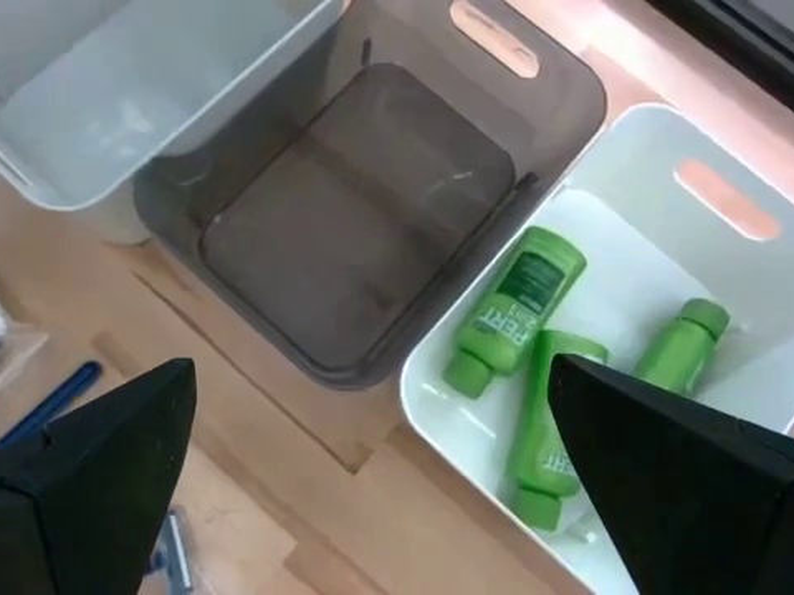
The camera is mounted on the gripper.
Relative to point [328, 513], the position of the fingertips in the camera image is higher.
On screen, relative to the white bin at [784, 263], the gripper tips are lower.
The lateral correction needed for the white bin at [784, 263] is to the right.
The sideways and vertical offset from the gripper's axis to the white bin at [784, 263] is 20.9 cm right and 2.1 cm down.
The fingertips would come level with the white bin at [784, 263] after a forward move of 15.4 cm.
